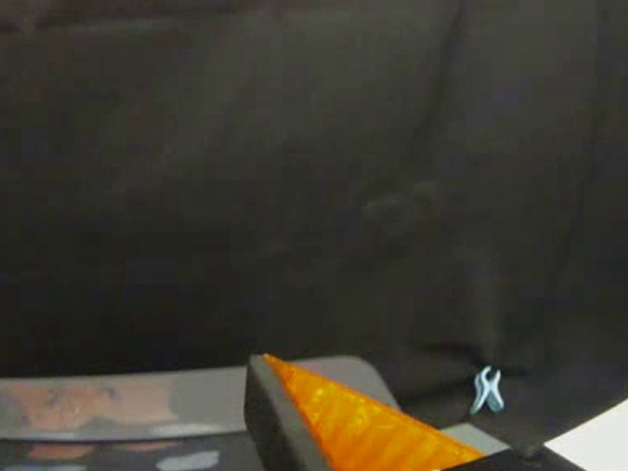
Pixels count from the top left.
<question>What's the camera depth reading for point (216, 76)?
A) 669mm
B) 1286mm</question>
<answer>A</answer>
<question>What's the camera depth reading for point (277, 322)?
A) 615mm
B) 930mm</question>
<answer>B</answer>
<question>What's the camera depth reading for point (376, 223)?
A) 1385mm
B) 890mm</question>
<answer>B</answer>
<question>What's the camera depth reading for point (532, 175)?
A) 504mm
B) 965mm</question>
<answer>B</answer>
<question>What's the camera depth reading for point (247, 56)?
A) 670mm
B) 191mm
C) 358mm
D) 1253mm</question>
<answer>A</answer>
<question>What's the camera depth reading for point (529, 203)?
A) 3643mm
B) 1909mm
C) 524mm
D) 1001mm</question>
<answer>D</answer>
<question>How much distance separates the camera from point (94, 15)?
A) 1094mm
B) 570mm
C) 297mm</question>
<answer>B</answer>
